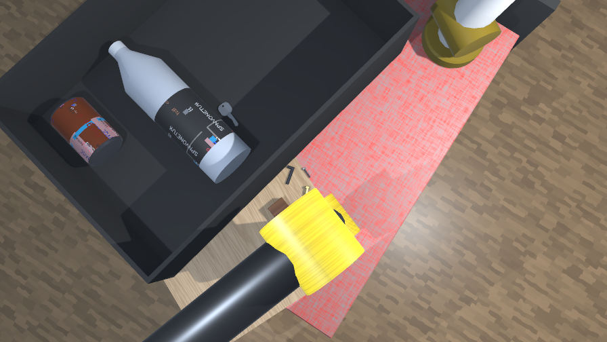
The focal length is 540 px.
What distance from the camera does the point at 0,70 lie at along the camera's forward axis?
167.9 centimetres

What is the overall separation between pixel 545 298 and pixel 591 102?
0.62 m

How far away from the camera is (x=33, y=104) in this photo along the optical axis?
971mm

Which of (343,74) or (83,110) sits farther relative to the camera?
(343,74)

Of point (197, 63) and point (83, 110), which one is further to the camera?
point (197, 63)

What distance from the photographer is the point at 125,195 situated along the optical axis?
1.00 m

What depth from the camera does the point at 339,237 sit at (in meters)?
0.46

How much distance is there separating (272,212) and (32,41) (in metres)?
1.17

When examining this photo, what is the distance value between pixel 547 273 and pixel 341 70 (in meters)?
1.00

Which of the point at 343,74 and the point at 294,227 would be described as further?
the point at 343,74

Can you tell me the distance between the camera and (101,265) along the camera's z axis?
160.2 centimetres

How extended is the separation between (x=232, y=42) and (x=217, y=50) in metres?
0.03

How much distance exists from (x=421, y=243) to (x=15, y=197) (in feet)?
4.03

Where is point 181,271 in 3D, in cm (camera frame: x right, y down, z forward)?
(-22.2, 18.2, 98.7)

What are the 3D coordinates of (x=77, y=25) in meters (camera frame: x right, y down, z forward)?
(-0.373, -0.240, 0.894)

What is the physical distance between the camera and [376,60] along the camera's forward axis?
876mm

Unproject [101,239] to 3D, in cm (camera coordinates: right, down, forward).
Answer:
(-60.2, 20.3, 161.3)

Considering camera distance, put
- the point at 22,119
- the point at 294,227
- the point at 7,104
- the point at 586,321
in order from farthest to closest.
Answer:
the point at 586,321 > the point at 22,119 > the point at 7,104 > the point at 294,227

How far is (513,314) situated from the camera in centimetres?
159.1

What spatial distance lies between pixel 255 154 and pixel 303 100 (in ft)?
0.45

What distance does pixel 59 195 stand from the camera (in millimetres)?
1629

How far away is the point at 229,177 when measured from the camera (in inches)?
39.65

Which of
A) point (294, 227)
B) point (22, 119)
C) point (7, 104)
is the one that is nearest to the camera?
point (294, 227)
